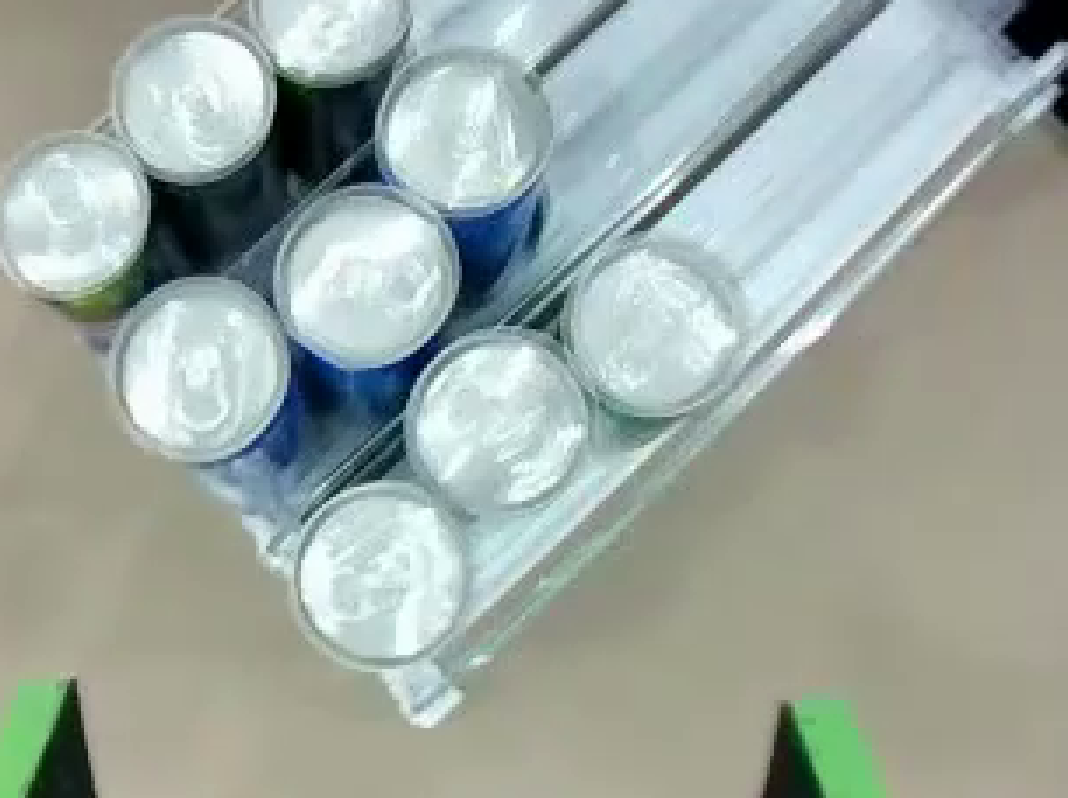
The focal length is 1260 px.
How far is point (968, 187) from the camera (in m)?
0.499
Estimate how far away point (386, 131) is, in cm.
36.5
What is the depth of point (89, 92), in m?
0.517
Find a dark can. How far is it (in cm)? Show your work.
Location: (327, 1)
Opposite edges: (276, 67), (408, 31)
Apparent span = sqrt((408 - 276)^2 + (67 - 31)^2) = 137 px
Actual span ≈ 4.3 cm
Distance = focal length * actual span / apparent span = 1260 * 4.3 / 137 = 39.5 cm
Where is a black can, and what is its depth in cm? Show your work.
Location: (194, 89)
Opposite edges: (144, 169), (275, 103)
Apparent span = sqrt((275 - 144)^2 + (169 - 103)^2) = 147 px
Actual span ≈ 4.5 cm
Distance = focal length * actual span / apparent span = 1260 * 4.5 / 147 = 38.6 cm
